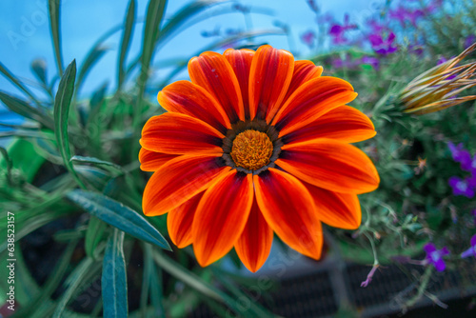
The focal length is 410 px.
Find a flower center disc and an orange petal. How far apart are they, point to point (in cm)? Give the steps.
Flower center disc: pixel (251, 149), depth ~ 14.6 cm
Orange petal: pixel (330, 166), depth ~ 12.5 cm
Difference in the image plane ~ 2.4 cm
Depth difference = 14.6 - 12.5 = 2.1 cm
Straight-line distance = sqrt(difference in the image plane**2 + depth difference**2) = sqrt(2.4**2 + 2.1**2) = 3.2 cm
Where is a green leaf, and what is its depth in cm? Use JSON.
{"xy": [64, 117], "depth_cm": 14.7}
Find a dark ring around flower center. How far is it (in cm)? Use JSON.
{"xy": [255, 128], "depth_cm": 15.1}
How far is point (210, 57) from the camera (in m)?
0.138
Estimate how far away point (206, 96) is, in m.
0.135
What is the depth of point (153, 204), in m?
0.129
